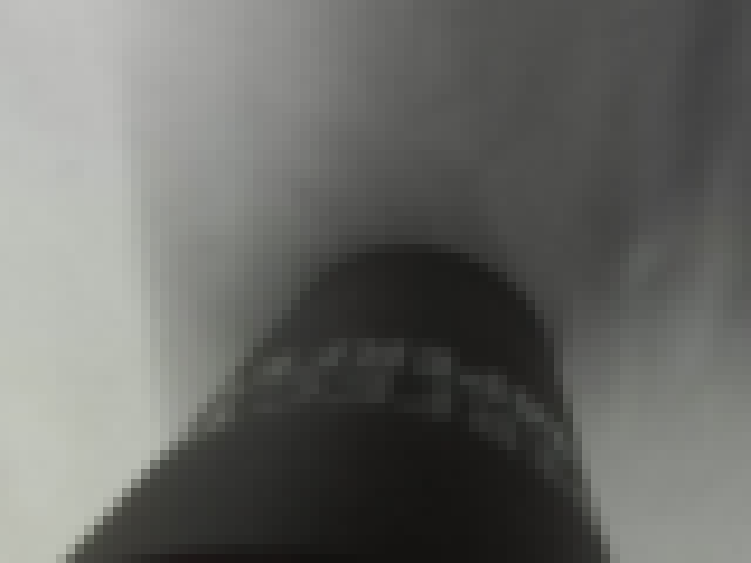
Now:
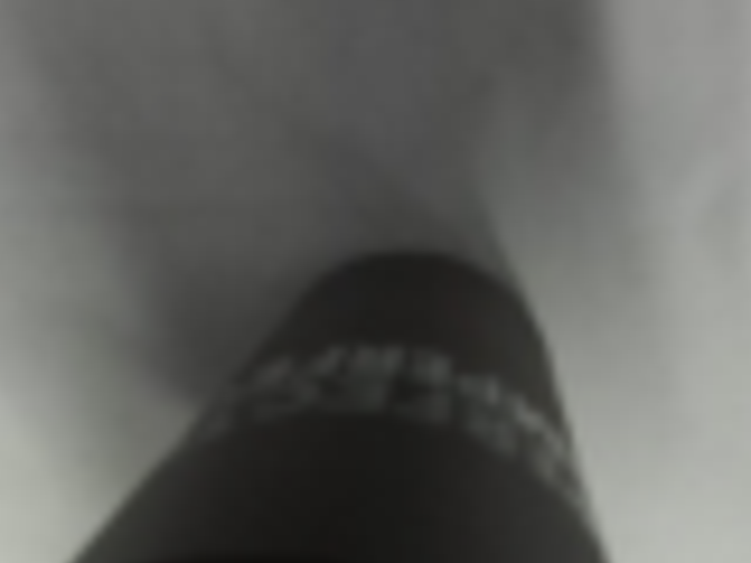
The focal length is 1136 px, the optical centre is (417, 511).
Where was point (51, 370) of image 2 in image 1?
out of view
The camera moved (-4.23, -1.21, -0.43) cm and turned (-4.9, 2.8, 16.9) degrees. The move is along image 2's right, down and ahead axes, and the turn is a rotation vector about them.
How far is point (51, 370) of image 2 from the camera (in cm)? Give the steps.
Match in image 1: out of view, so can't triangulate
Depth ≈ 22.6 cm
